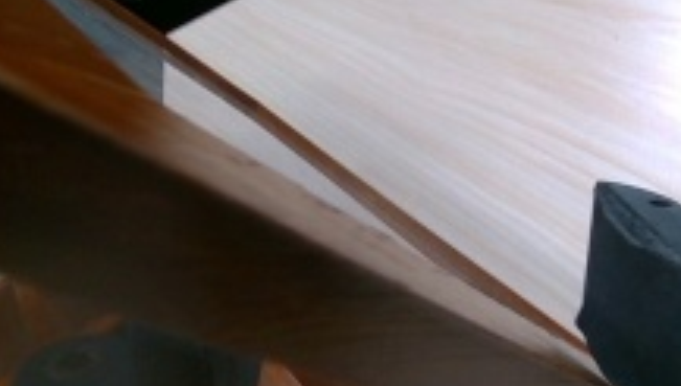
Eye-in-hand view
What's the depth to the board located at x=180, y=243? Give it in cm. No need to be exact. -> ~5 centimetres
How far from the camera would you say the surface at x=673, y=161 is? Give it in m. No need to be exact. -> ~0.33 metres
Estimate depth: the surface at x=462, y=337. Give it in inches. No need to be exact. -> ~3 inches
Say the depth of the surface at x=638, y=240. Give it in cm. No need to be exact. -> ~9 centimetres
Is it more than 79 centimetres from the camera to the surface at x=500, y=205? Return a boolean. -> False
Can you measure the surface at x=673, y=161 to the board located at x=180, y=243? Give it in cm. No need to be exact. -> ~32 centimetres
